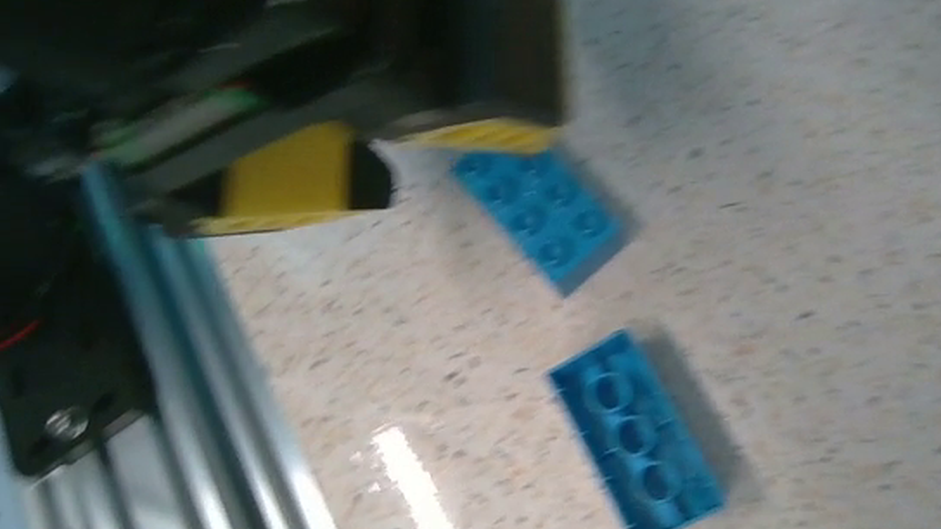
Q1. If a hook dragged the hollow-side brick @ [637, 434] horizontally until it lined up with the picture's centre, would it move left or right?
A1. left

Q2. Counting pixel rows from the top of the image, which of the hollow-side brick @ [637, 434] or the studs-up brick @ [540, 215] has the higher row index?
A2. the hollow-side brick

